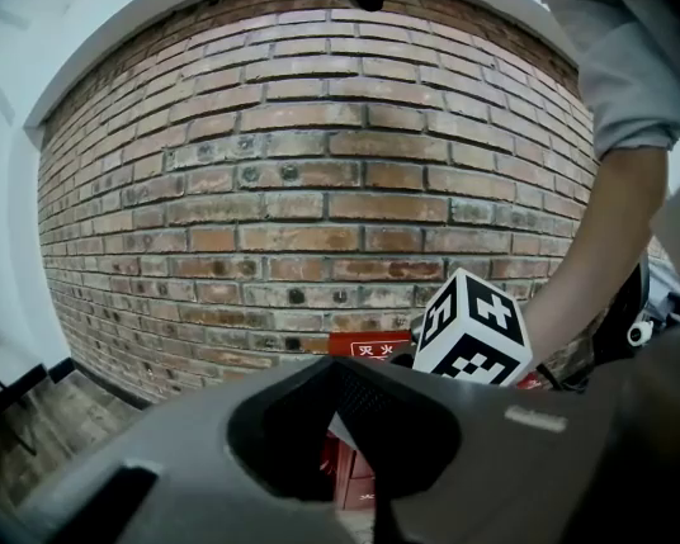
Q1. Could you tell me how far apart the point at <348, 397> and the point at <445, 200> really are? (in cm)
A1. 38.1 cm

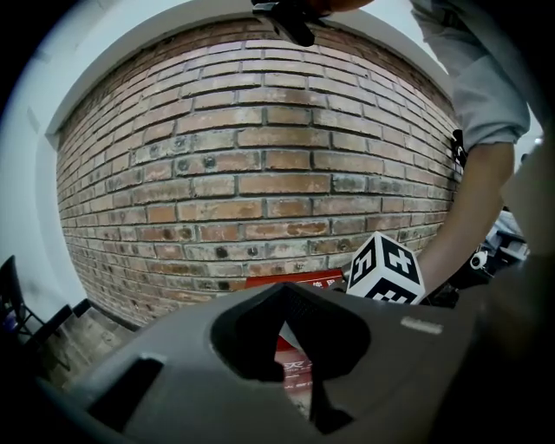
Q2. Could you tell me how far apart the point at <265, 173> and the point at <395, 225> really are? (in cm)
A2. 47.2 cm

